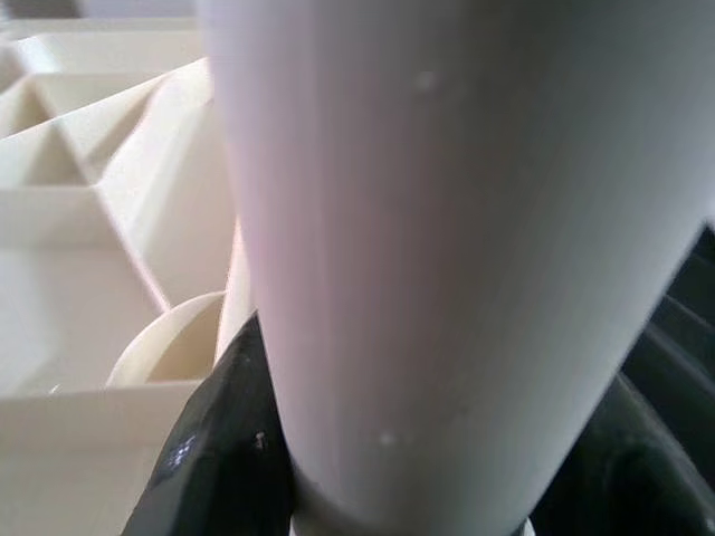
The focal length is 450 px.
Query: From the camera's viewpoint, is the surface at [419, 142] closer in than the surface at [273, 469]? Write 1 for yes and 0 for no.
Result: 1
Query: please estimate depth for the surface at [613, 58]
Reply in plain English.
Result: The surface at [613, 58] appears at a camera distance of 3.6 cm.
Query: How far away from the viewer does the surface at [520, 159] sit? Reply in plain English.
Result: Seen from the camera, the surface at [520, 159] lies at a depth of 3.9 cm.
Query: Give the depth of the surface at [322, 281] relative to the camera. Reply in plain English.
Result: The distance from the camera to the surface at [322, 281] is 4.9 cm.
Query: For this image, determine the depth of the surface at [305, 211]. Reply in plain English.
Result: The surface at [305, 211] lies at roughly 4.6 cm from the camera.
Query: Could you estimate how far the surface at [285, 481] is from the camera? Reply in plain English.
Result: In camera coordinates, the surface at [285, 481] has a depth of 6.2 cm.
